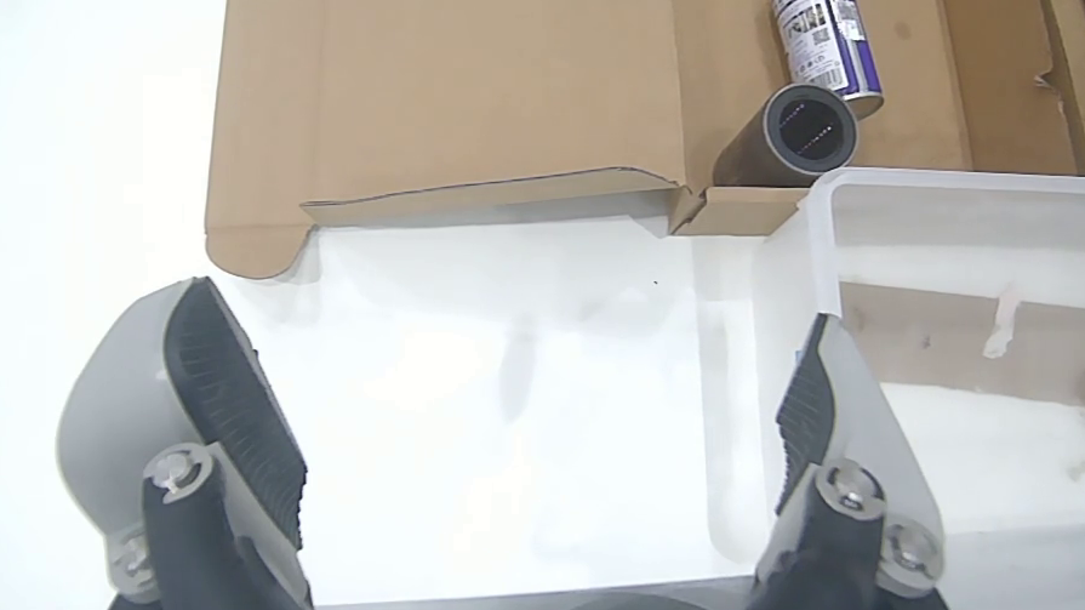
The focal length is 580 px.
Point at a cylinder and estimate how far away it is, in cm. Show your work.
Position in the image: (799, 134)
Edges: (784, 89), (784, 188)
Apparent size = 188 − 89 = 99 px
Actual size ≈ 5.0 cm
Depth = focal length × actual size / apparent size = 580 × 5.0 / 99 = 29.3 cm
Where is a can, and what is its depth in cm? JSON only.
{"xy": [824, 26], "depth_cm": 32.9}
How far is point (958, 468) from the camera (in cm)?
32.7
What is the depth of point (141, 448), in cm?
8.9
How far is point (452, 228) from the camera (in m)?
0.345
